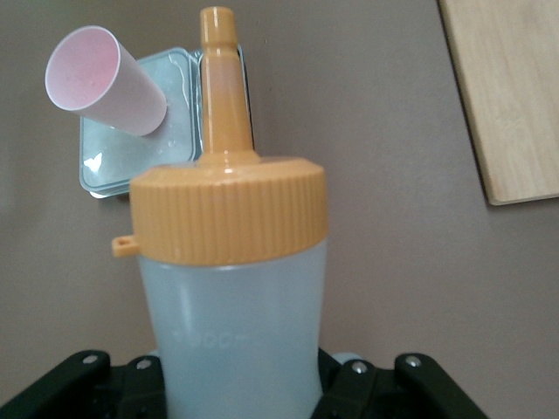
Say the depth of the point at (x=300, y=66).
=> 35.9 cm
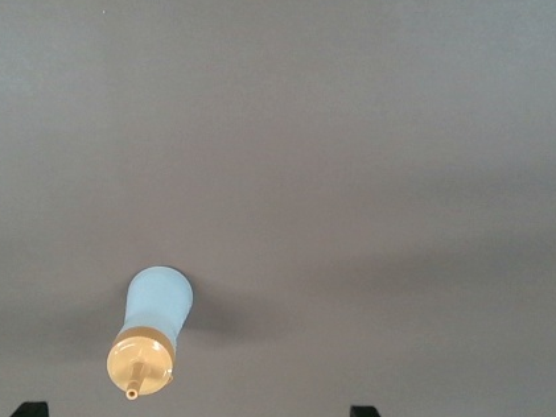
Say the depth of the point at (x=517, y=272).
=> 58.0 cm
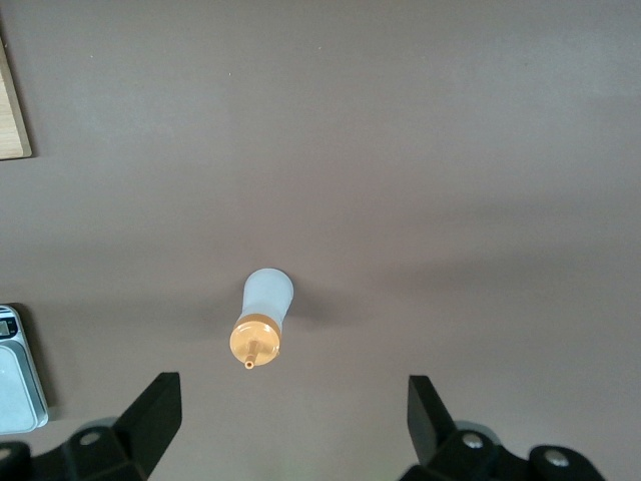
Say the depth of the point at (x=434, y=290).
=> 56.5 cm
